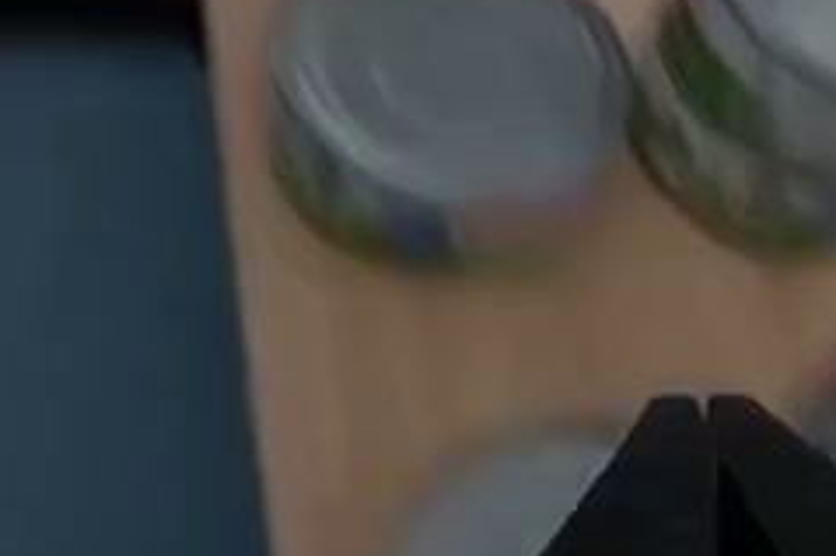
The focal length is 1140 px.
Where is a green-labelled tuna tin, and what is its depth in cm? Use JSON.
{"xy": [449, 64], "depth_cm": 26.3}
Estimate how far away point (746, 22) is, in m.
0.261
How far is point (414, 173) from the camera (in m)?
0.245
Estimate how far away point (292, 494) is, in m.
0.232
